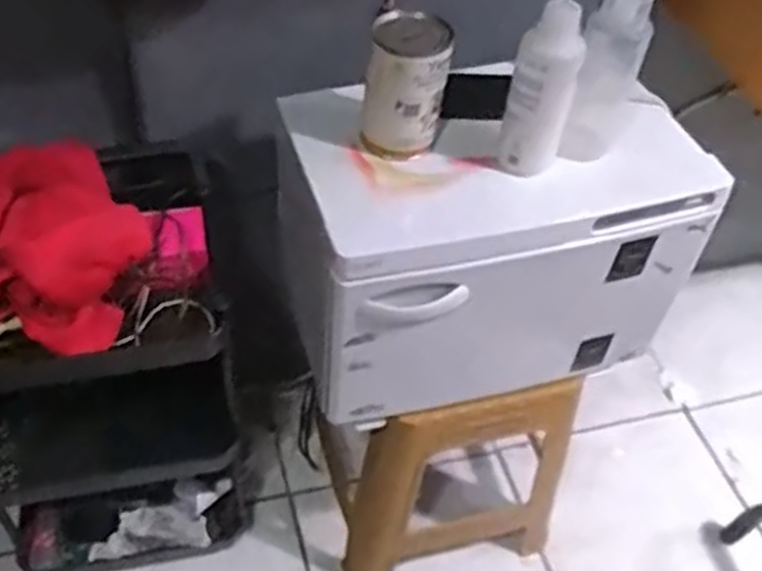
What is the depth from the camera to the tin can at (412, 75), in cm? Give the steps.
Edges: (416, 10), (397, 159)
Physical size parallel to the image plane ≈ 16.6 cm
Apparent size = √((416 − 397)² + (159 − 10)²) = 150 px
Focal length ≈ 810 px
Depth = focal length × physical size ÷ apparent size = 810 × 16.6 ÷ 150 = 89.6 cm
